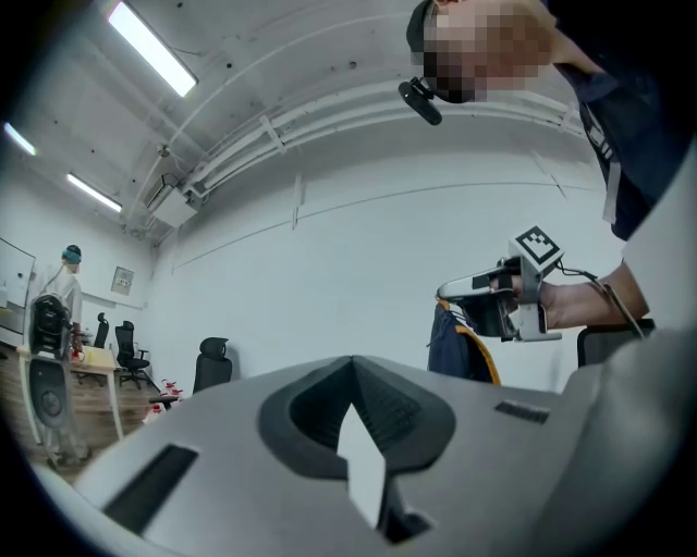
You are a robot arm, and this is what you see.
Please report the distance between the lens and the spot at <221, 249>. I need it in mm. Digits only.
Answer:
1595
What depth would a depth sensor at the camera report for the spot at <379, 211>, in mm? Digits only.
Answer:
1116
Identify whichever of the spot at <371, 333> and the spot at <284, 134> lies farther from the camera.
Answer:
spot at <284, 134>
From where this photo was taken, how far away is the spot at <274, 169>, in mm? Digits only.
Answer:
1784
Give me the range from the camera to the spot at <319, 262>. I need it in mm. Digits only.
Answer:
1129
